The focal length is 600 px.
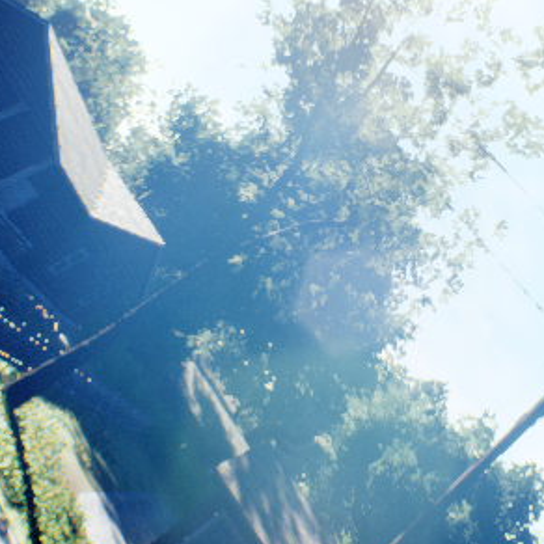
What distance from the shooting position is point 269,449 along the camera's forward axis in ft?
91.1

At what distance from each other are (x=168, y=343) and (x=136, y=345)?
310cm

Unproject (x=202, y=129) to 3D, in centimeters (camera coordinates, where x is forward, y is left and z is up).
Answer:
(4591, 498, 1110)

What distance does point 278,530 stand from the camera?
75.7ft

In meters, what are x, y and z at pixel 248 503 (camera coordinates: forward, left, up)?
(22.38, 0.52, -7.81)

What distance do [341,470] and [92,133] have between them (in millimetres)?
41500

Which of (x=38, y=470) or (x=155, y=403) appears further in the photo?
(x=155, y=403)

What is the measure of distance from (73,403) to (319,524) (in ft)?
38.2

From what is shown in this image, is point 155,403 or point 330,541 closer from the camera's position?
point 330,541

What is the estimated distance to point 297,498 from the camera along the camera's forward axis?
87.8 feet

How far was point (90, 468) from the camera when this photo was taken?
2369 centimetres

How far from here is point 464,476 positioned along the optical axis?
427 inches

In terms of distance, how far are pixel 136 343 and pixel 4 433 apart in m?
33.0

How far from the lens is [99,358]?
4415 centimetres

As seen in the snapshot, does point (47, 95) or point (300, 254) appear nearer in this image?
point (300, 254)

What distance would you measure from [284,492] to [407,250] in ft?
36.2

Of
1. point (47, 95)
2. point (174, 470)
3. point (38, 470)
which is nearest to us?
point (38, 470)

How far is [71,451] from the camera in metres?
22.5

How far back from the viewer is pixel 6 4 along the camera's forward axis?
77.7 feet

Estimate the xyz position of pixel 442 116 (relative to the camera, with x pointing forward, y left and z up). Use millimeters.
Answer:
(17246, -5278, 4804)

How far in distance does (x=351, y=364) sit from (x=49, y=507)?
130ft

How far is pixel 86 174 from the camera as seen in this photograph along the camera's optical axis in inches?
995

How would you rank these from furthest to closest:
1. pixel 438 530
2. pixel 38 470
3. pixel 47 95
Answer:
pixel 438 530 > pixel 47 95 > pixel 38 470
